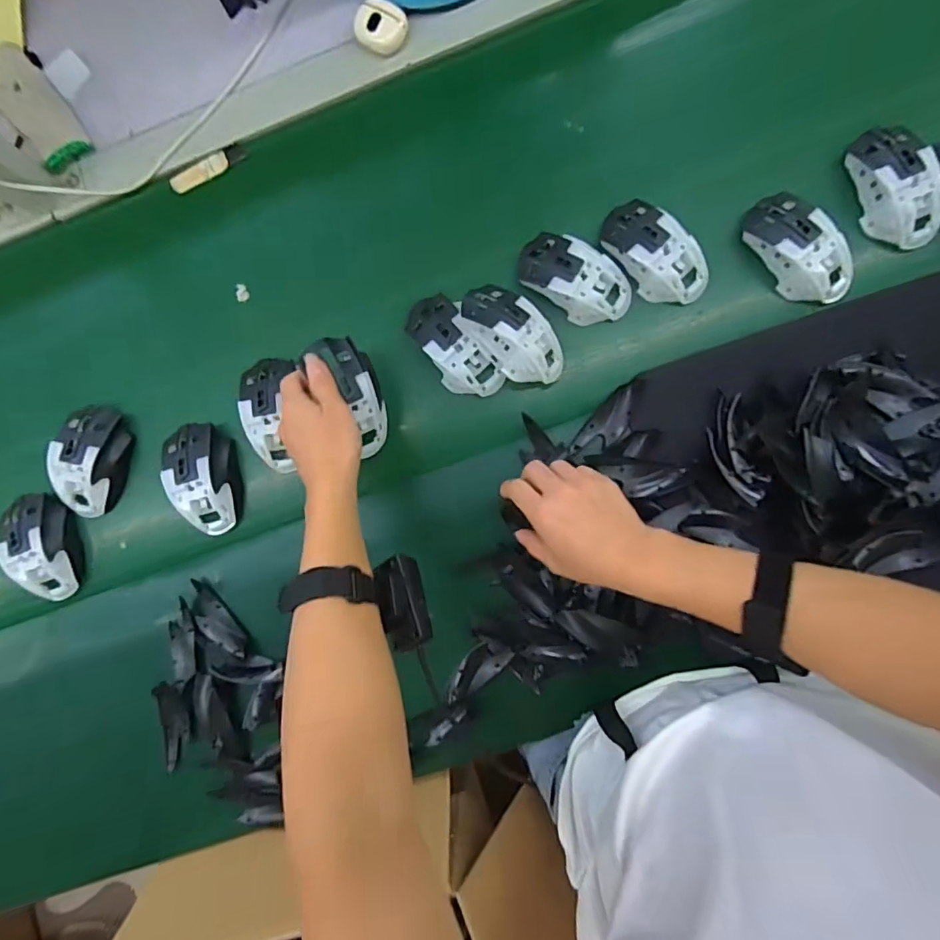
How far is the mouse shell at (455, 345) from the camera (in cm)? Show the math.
Edge pixels: (418, 301), (486, 397)
Actual span ≈ 11.7 cm
Span in pixels = √((486 - 418)² + (397 - 301)²) = 118 px
Focal length ≈ 530 px
Depth = focal length · actual span / span in pixels = 530 · 11.7 / 118 = 52.6 cm
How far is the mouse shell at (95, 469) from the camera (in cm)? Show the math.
Edge pixels: (90, 406), (90, 519)
Actual span ≈ 12.1 cm
Span in pixels = 519 - 406 = 113 px
Depth = focal length · actual span / span in pixels = 530 · 12.1 / 113 = 56.8 cm
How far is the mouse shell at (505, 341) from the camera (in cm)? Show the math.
Edge pixels: (472, 290), (554, 383)
Actual span ≈ 12.0 cm
Span in pixels = √((554 - 472)² + (383 - 290)²) = 124 px
Depth = focal length · actual span / span in pixels = 530 · 12.0 / 124 = 51.3 cm
